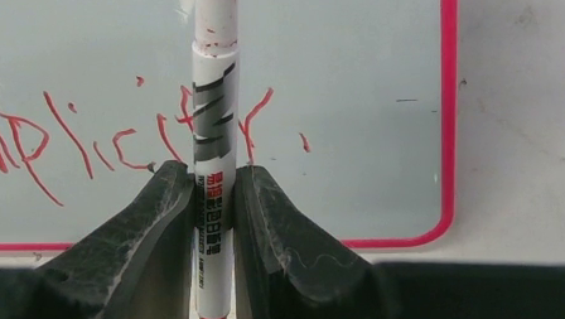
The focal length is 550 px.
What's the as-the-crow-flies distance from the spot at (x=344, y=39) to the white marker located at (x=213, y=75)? 0.123 m
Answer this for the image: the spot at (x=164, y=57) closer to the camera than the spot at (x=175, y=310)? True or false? False
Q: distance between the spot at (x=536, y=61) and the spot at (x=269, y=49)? 0.187 m
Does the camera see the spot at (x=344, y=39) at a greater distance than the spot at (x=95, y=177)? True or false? False
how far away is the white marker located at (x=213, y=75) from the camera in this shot 0.112 m
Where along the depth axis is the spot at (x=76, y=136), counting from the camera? 0.287 m
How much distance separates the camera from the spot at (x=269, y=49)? 0.233 m
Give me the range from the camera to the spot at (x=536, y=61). 0.336 m
